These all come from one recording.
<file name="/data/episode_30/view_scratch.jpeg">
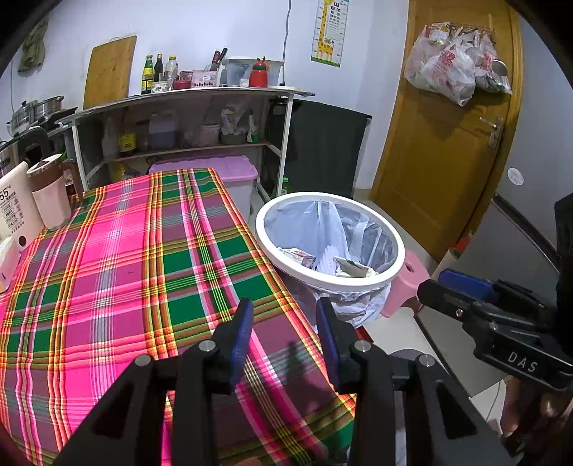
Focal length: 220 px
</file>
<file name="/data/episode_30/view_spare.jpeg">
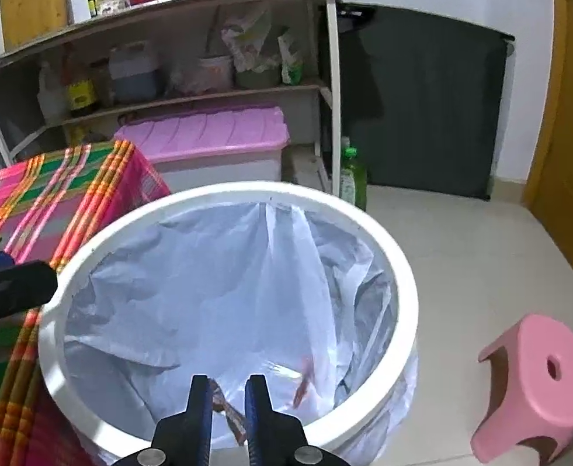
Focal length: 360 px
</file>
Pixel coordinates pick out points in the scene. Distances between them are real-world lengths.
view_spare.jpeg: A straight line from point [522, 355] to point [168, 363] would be 59.5 centimeters long.
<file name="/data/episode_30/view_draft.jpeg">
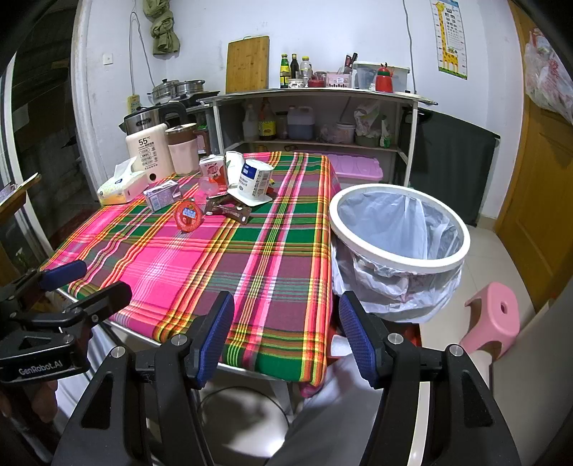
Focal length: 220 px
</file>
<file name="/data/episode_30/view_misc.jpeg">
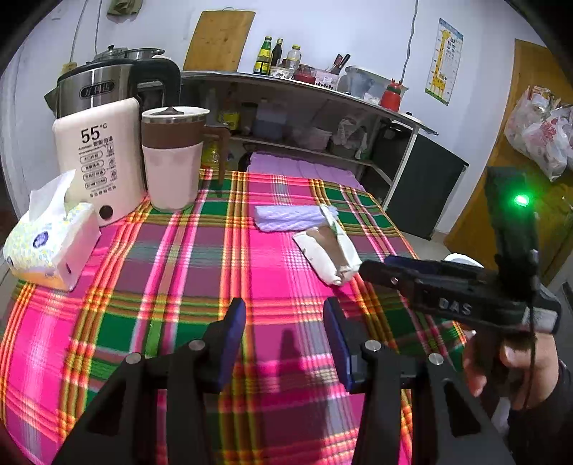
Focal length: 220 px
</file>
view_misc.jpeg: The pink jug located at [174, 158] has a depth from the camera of 22.3 centimeters.
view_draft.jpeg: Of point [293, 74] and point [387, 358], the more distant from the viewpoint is point [293, 74].
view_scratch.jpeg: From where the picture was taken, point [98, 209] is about 31.9 centimeters away.
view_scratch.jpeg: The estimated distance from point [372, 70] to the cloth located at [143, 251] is 174.2 centimeters.
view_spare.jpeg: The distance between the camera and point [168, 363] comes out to 30.4 centimeters.
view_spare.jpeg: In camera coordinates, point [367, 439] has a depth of 18.4 centimeters.
